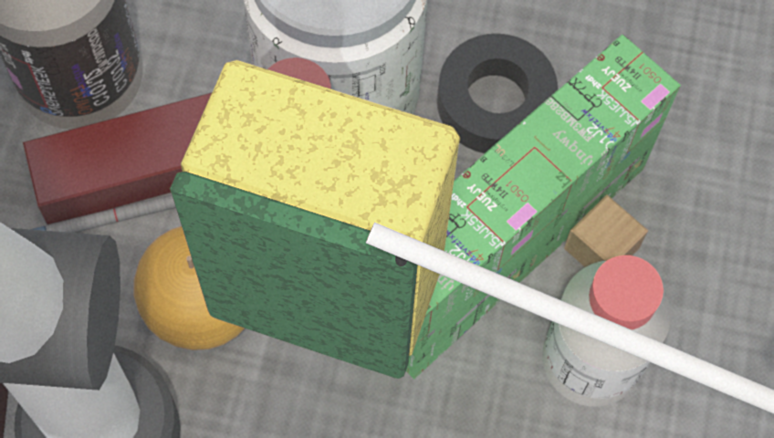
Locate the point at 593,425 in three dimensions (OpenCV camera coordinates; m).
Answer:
(0.100, 0.100, 0.701)

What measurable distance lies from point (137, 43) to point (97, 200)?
90 mm

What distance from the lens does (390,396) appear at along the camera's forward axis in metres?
0.705

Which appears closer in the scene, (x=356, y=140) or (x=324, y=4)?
(x=356, y=140)

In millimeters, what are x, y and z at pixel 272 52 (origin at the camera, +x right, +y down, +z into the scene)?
(-53, -77, 667)

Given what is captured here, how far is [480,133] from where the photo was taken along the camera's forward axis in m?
0.740

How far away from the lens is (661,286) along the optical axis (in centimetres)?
62.1

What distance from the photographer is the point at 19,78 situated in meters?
0.718

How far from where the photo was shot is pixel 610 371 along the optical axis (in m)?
0.650

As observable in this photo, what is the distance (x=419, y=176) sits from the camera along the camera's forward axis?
0.352m

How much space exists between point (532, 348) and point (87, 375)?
27.8 centimetres

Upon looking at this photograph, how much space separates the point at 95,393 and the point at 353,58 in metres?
0.191

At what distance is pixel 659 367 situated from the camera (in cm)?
71.3

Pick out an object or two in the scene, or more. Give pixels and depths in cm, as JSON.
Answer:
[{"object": "cube", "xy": [605, 234], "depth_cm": 71.1}, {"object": "bottle", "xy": [619, 302], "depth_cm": 61.8}]

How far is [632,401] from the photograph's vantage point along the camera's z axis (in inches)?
27.81

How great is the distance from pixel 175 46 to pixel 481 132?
17.3 cm

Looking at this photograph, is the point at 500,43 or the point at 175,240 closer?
the point at 175,240

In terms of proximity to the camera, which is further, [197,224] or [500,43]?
[500,43]
